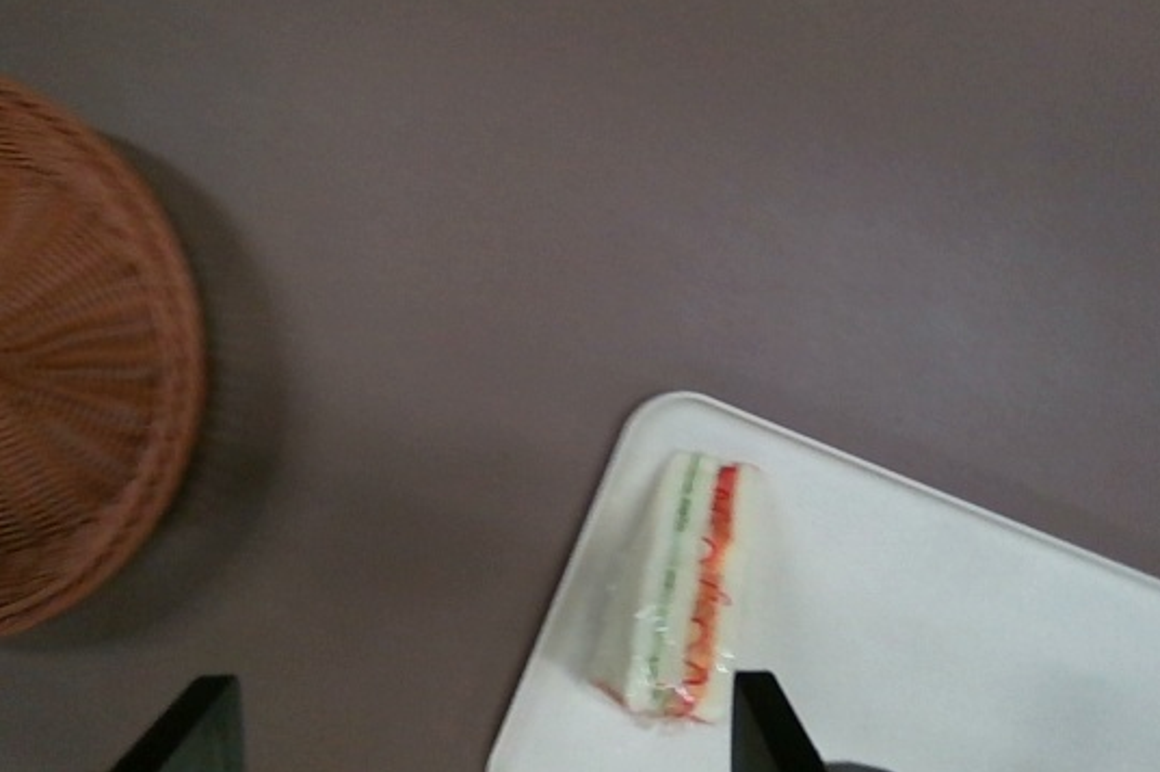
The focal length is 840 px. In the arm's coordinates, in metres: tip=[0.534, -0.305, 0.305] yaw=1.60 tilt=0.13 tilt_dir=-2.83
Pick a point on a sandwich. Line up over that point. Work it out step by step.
Sandwich: pixel (682, 584)
Going straight down, the gripper lands at: (588, 478)
Error right in the picture ≈ 0.050 m
Error up in the picture ≈ -0.057 m
Picture right, in the arm's axes = (cos(yaw), sin(yaw)) = (cos(1.60), sin(1.60)) = (-0.029, 1.000)
Picture up, in the arm's axes = (-sin(yaw), cos(yaw)) = (-1.000, -0.029)
Move = error right · picture right + error up · picture up = 0.050 · (-0.029, 1.000) + (-0.057) · (-1.000, -0.029) = (0.056, 0.052) m
Target = tip + move = (0.534, -0.305) + (0.056, 0.052) = (0.590, -0.253) m
Distance to move = √(0.056² + 0.052²) = 0.076 m
Lined up already (within 0.02 m)? 0.076 ≥ 0.02, so no
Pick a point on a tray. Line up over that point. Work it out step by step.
Tray: pixel (977, 634)
Going straight down, the gripper lands at: (588, 478)
Error right in the picture ≈ 0.213 m
Error up in the picture ≈ -0.089 m
Picture right, in the arm's axes = (cos(yaw), sin(yaw)) = (cos(1.60), sin(1.60)) = (-0.029, 1.000)
Picture up, in the arm's axes = (-sin(yaw), cos(yaw)) = (-1.000, -0.029)
Move = error right · picture right + error up · picture up = 0.213 · (-0.029, 1.000) + (-0.089) · (-1.000, -0.029) = (0.083, 0.216) m
Target = tip + move = (0.534, -0.305) + (0.083, 0.216) = (0.617, -0.089) m
Distance to move = √(0.083² + 0.216²) = 0.231 m
Lined up already (within 0.02 m)? 0.231 ≥ 0.02, so no
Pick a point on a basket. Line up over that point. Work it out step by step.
Basket: pixel (16, 349)
Going straight down, the gripper lands at: (588, 478)
Error right in the picture ≈ -0.314 m
Error up in the picture ≈ 0.076 m
Picture right, in the arm's axes = (cos(yaw), sin(yaw)) = (cos(1.60), sin(1.60)) = (-0.029, 1.000)
Picture up, in the arm's axes = (-sin(yaw), cos(yaw)) = (-1.000, -0.029)
Move = error right · picture right + error up · picture up = -0.314 · (-0.029, 1.000) + 0.076 · (-1.000, -0.029) = (-0.067, -0.316) m
Target = tip + move = (0.534, -0.305) + (-0.067, -0.316) = (0.467, -0.621) m
Distance to move = √((-0.067)² + (-0.316)²) = 0.323 m
Lined up already (within 0.02 m)? 0.323 ≥ 0.02, so no
